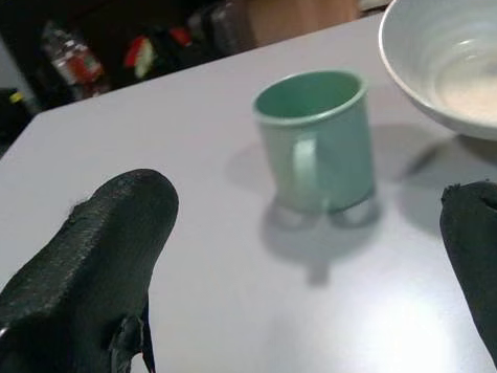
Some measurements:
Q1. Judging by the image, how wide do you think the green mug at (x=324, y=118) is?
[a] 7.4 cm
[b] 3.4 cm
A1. a

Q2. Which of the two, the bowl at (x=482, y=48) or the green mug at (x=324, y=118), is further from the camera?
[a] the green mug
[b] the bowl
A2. b

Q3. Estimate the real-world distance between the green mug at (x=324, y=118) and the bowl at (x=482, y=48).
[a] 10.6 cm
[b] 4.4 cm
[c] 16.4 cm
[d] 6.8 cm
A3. c

